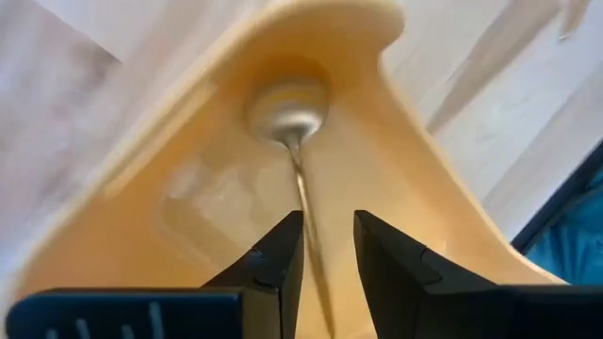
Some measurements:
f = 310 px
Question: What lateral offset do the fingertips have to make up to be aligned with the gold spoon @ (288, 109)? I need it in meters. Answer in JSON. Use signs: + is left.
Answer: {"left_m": 0.018}

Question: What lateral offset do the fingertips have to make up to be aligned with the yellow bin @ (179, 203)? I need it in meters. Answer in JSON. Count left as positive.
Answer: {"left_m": 0.076}

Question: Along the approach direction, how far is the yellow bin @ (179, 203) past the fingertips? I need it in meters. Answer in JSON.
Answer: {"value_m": 0.050}

